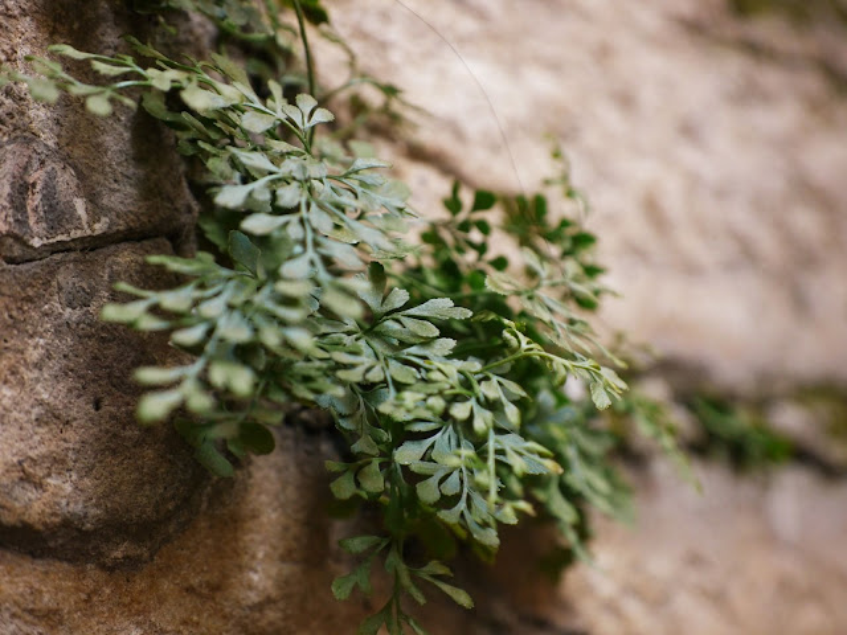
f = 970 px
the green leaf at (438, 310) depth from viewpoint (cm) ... 15.5
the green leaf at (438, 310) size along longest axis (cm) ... 1.1
